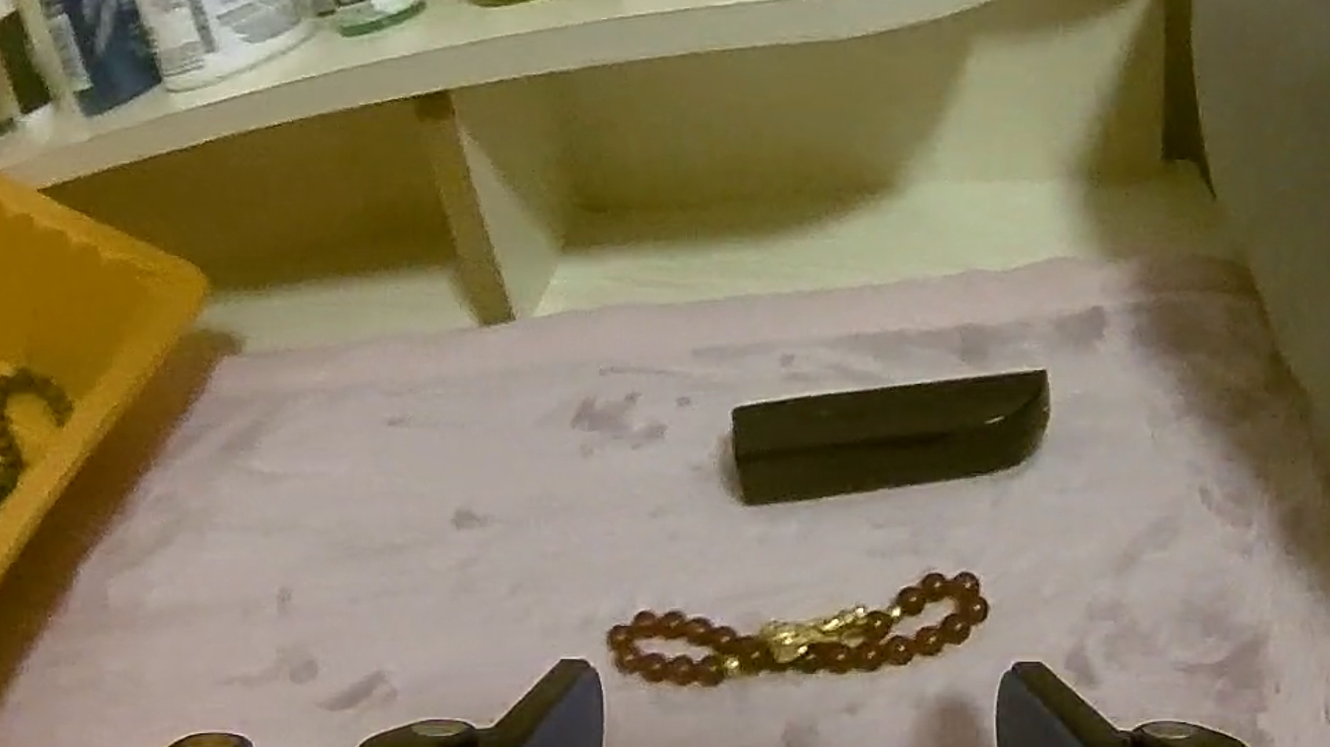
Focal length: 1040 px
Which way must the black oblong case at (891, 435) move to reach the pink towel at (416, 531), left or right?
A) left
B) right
A) left
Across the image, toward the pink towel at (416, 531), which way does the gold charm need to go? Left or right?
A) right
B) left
B) left
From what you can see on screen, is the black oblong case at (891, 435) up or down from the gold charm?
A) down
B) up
B) up
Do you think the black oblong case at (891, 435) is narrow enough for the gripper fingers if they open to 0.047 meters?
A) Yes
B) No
A) Yes
